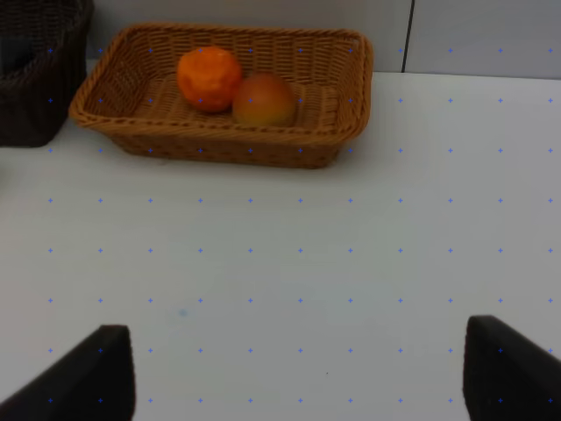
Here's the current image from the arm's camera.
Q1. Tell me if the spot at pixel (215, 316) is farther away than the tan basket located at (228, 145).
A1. No

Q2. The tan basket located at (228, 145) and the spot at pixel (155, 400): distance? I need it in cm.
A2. Roughly 25.2 centimetres.

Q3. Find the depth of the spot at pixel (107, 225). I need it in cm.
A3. I'd estimate 51.8 centimetres.

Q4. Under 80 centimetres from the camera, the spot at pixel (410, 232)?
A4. Yes

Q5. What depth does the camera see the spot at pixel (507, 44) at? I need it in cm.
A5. Somewhere near 62.6 centimetres.

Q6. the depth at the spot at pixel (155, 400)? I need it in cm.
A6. That's 39.5 centimetres.

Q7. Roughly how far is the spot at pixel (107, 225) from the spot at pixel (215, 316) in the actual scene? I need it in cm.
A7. About 15.6 centimetres apart.

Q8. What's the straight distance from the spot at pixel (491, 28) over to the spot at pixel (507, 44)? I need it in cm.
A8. approx 3.0 centimetres

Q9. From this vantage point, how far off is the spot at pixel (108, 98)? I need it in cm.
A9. Maybe 58.5 centimetres.

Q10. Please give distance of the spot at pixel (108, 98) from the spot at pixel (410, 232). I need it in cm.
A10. Straight line: 35.5 centimetres.

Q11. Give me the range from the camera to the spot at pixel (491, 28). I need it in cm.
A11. Close to 61.5 centimetres.

